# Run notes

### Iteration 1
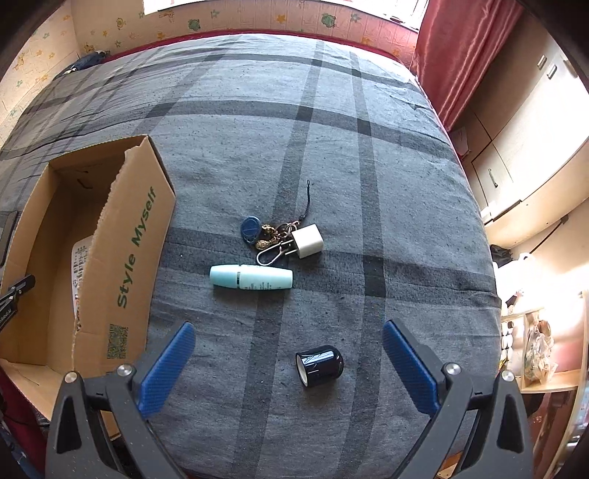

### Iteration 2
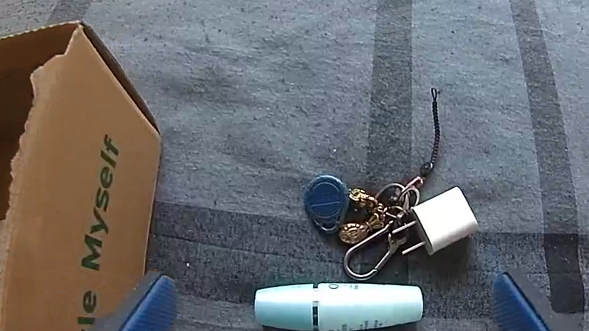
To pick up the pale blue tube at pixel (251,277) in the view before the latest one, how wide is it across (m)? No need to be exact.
About 0.03 metres.

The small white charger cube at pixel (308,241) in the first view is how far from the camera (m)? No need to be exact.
Looks like 0.25 metres.

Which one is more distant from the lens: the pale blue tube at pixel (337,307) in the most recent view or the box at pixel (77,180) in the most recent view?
My answer is the pale blue tube.

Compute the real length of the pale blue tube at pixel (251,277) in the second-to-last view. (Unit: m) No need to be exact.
My estimate is 0.09 metres.

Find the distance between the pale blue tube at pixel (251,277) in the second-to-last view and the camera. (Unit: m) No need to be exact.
It's about 0.23 metres away.

